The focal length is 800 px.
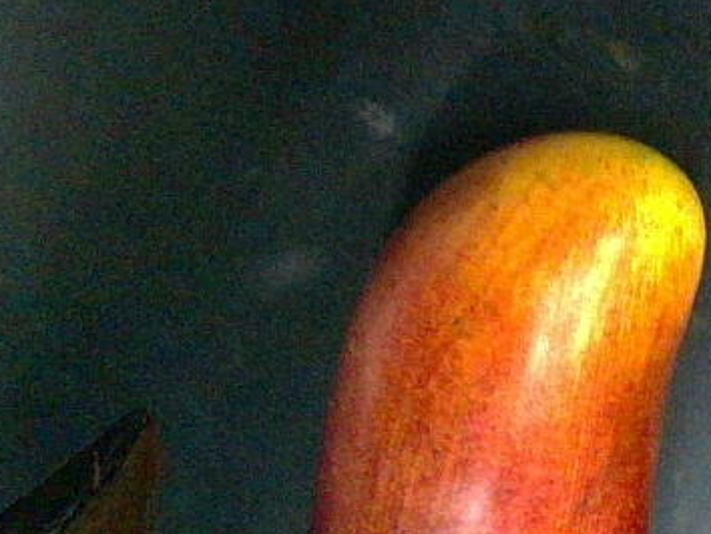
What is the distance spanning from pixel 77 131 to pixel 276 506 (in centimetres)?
12.1

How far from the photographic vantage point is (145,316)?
233 mm

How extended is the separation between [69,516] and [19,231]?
0.632ft

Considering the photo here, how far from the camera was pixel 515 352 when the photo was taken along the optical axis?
12.2 cm

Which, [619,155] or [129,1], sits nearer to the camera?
[619,155]

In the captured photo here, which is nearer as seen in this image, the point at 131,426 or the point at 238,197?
the point at 131,426

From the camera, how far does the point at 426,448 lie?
0.129 meters

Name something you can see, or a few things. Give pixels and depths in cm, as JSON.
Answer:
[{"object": "red-orange mango", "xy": [501, 426], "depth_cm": 12.3}]

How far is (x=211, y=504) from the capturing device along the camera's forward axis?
22.8 cm

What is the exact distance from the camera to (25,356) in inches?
10.23

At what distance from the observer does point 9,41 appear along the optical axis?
24.7 cm

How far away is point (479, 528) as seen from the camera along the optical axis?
127 mm

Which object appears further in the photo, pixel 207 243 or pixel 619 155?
pixel 207 243

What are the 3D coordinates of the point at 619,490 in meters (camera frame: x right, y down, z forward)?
(0.043, 0.037, 0.127)

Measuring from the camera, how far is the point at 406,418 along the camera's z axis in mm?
131

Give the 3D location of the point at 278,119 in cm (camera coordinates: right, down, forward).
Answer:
(-1.9, -3.7, 20.3)

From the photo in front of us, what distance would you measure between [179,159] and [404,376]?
115 millimetres

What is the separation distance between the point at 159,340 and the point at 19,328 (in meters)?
0.058
